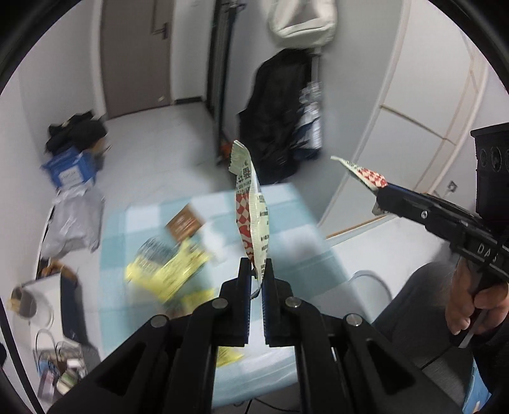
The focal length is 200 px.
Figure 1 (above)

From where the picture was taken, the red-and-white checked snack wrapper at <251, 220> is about 98 millimetres away.
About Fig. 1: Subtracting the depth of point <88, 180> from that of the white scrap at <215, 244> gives -568 millimetres.
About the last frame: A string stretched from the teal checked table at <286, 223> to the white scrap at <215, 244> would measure 154 millimetres.
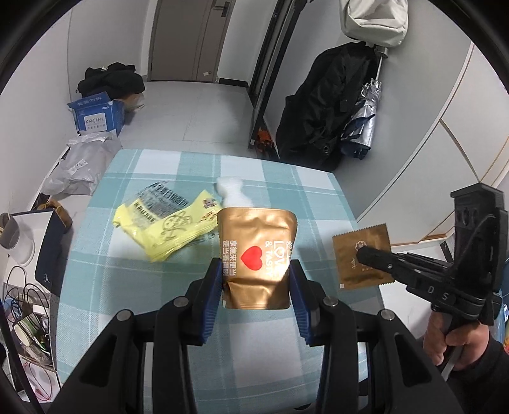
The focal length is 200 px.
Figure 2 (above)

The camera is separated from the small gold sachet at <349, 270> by 197 millimetres.
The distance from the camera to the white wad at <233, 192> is 263 millimetres.
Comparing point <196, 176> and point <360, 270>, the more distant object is point <196, 176>.
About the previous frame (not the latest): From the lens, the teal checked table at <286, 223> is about 397 millimetres away.
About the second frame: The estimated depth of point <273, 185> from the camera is 325 millimetres.
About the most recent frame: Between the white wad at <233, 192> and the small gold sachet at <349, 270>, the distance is 176 millimetres.
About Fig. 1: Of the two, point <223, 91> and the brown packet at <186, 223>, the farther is point <223, 91>.
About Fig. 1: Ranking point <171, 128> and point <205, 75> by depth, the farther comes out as point <205, 75>.
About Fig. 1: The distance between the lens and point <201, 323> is 64 millimetres.
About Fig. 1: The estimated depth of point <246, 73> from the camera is 788 millimetres.
